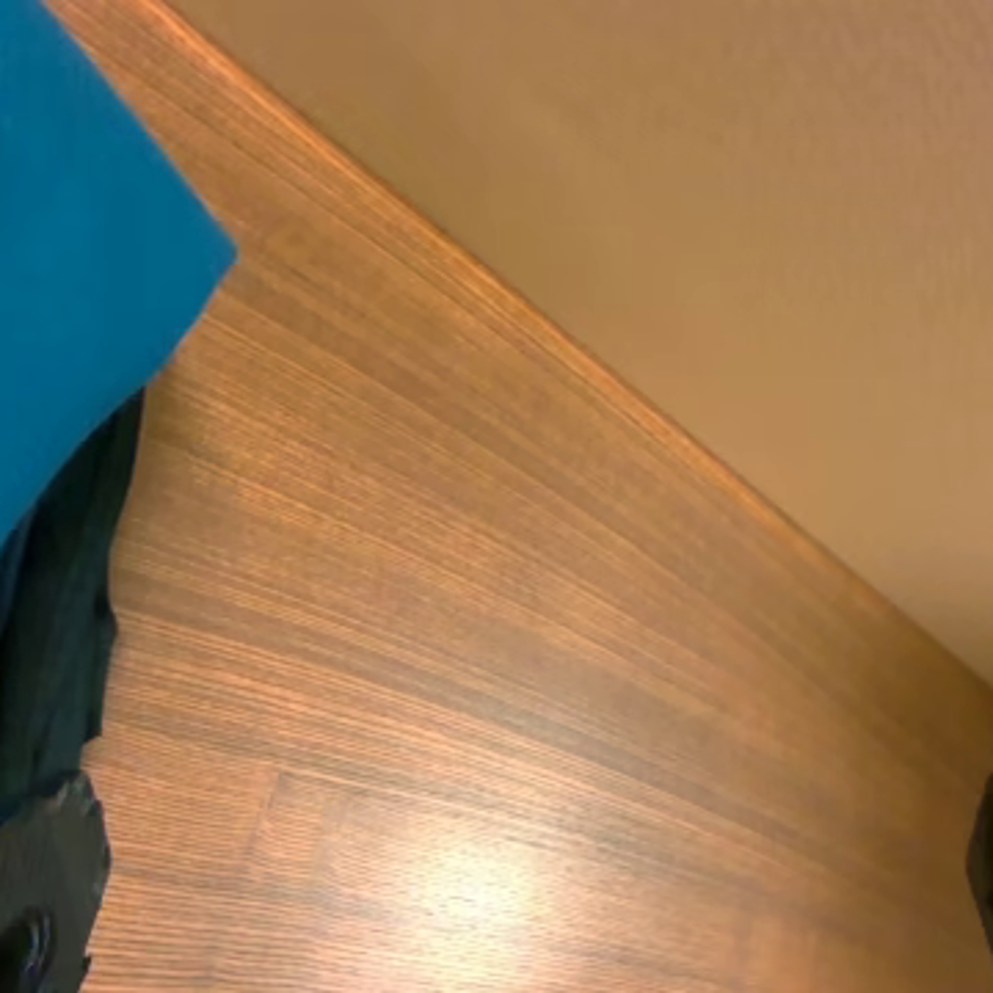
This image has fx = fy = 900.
* **the black garment at (37, 704) approach depth from the jaw tips:** 13.8cm
* **lateral correction for the black garment at (37, 704):** Left by 14.9cm
